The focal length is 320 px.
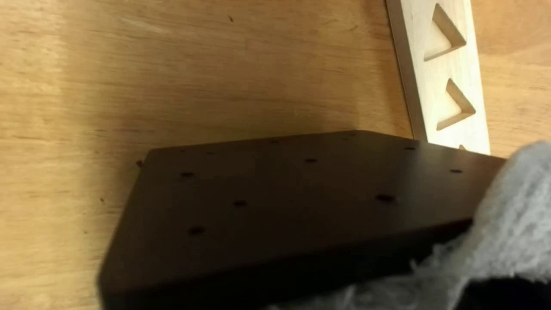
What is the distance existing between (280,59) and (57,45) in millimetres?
114

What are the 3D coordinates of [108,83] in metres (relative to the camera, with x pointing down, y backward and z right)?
(-0.038, -0.164, -0.087)

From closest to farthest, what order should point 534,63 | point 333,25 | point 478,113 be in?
point 333,25 < point 478,113 < point 534,63

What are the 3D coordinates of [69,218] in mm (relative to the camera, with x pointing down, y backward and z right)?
(34, -170, -112)

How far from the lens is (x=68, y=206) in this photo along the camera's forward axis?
0.169 meters

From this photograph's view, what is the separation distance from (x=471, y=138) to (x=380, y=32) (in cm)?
10.3

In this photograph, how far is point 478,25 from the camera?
0.227 meters

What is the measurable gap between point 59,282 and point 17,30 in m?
0.131

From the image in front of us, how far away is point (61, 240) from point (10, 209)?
0.094 feet

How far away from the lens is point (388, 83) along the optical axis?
0.702 feet

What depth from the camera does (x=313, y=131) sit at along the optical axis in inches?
8.04

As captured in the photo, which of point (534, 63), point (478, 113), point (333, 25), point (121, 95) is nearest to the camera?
point (121, 95)

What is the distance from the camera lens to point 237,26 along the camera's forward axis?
17.7cm

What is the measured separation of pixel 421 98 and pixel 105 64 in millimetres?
189

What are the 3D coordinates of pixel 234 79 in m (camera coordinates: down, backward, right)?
(-0.045, -0.183, -0.024)

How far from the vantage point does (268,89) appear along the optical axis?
7.47 inches

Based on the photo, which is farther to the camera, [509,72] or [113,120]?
[509,72]

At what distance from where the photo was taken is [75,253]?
174 millimetres

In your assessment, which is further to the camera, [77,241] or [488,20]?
[488,20]

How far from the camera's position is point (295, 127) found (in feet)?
0.655

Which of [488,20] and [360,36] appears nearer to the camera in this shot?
[360,36]

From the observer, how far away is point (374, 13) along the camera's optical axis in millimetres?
201

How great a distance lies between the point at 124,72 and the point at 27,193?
7.9 centimetres
